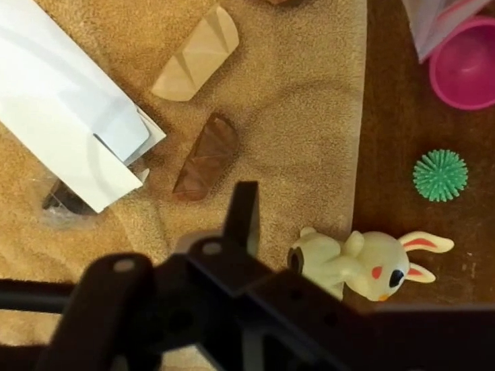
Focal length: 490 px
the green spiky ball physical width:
1.6 inches
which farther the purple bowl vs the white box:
the purple bowl
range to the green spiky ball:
14.0 inches
